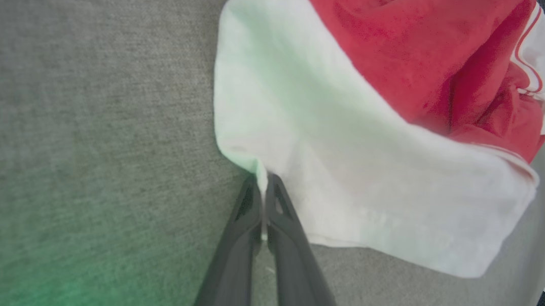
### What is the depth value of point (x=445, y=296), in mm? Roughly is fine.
~168 millimeters.

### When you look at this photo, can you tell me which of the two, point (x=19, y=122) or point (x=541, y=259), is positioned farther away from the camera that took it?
Point (x=541, y=259).

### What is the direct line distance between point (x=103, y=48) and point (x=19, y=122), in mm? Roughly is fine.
~35 millimeters.

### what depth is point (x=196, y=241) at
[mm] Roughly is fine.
~93 millimeters.

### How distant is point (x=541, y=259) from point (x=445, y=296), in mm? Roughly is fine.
~227 millimeters.

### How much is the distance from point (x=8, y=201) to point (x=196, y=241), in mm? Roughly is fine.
~58 millimeters.

